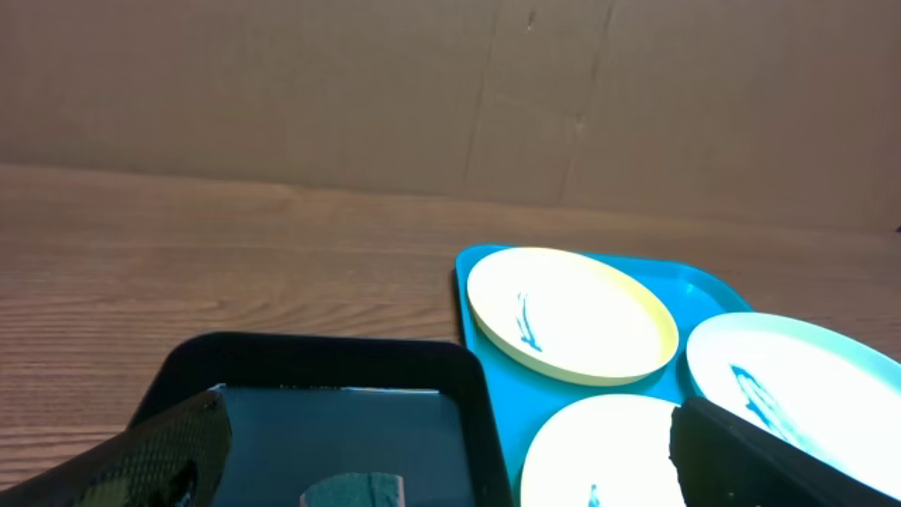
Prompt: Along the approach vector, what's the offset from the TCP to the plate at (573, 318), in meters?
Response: 0.280 m

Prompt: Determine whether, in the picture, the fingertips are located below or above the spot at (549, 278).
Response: below

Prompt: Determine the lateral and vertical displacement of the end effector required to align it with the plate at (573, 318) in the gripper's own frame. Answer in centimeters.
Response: right: 11.1 cm; down: 16.5 cm

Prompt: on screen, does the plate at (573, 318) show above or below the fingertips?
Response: above

